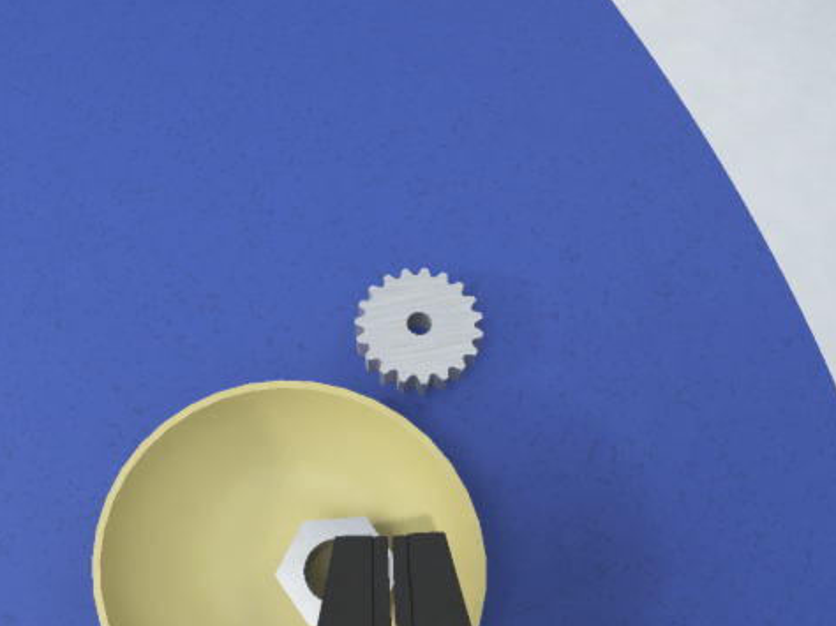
alignment move for point column 549, row 177?
A. left by 9.1 cm / up by 1.9 cm
B. right by 9.1 cm / up by 1.9 cm
B
What move in the plane perpendicular to the gripper's axis makes the tool tip face point column 6, row 193 head-on?
A. left by 21.1 cm / up by 1.4 cm
B. right by 21.1 cm / up by 1.4 cm
A
sideways move needed to align with the nut?
A. left by 2.7 cm
B. right by 2.7 cm
A
